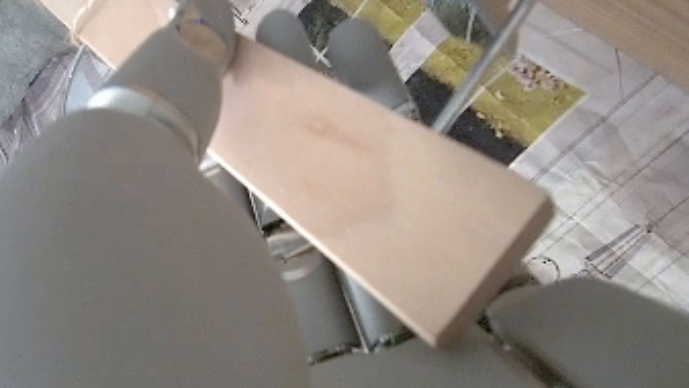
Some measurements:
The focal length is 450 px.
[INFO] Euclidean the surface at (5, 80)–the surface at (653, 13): 1.084m
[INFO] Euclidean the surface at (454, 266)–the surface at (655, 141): 0.458m
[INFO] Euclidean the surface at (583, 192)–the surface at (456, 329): 0.432m
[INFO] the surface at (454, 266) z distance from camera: 0.082m
